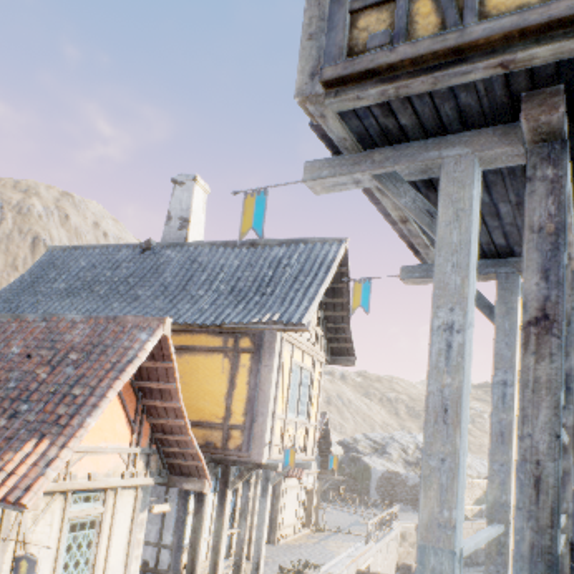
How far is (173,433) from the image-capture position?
10404 millimetres

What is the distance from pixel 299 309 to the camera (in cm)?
1223

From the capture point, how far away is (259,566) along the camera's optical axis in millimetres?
13927

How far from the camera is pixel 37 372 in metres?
8.83

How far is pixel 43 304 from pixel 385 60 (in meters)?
13.5

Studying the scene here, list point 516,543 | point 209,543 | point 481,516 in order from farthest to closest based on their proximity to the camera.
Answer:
point 481,516 > point 209,543 > point 516,543

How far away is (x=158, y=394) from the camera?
10049mm

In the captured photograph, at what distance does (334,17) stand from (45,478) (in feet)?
20.2

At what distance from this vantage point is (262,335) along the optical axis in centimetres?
1235

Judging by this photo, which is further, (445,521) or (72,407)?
(72,407)

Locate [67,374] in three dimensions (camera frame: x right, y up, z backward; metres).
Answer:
(-3.59, -1.48, -8.61)

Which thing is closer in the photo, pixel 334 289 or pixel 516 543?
pixel 516 543

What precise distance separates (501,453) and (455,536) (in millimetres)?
2792

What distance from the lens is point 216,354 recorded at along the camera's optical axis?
1264cm

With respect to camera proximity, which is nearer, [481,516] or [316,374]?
[316,374]

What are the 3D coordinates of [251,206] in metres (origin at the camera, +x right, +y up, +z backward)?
(-0.34, 0.72, -5.20)

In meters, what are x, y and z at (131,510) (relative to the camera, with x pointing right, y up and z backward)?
(-3.10, -4.50, -10.14)

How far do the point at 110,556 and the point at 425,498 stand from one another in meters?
8.19

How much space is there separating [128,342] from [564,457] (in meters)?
6.81

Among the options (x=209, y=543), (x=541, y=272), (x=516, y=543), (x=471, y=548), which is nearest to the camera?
(x=516, y=543)

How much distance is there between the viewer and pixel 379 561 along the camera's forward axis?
25.2m

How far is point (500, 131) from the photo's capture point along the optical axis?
4.04 metres

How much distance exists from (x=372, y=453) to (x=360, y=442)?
288 cm
